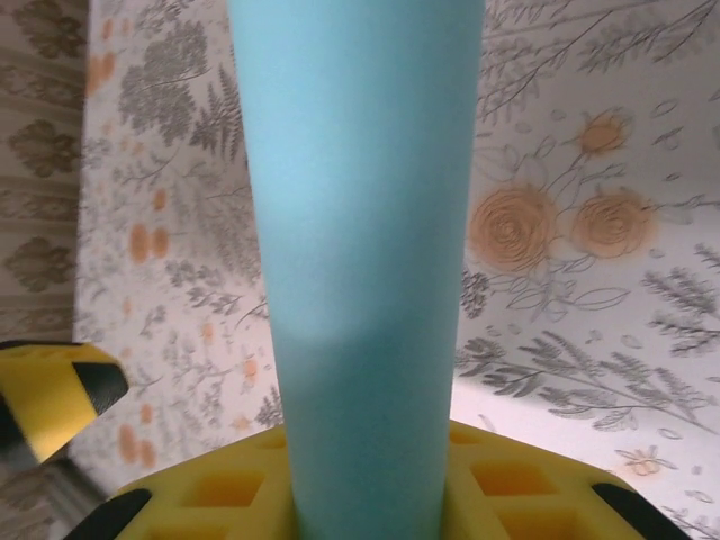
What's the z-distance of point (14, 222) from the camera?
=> 51.0 centimetres
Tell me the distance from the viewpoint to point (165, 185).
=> 39.4 centimetres
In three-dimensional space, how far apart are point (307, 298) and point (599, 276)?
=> 17.6 centimetres
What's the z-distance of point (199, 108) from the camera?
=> 36.2 centimetres
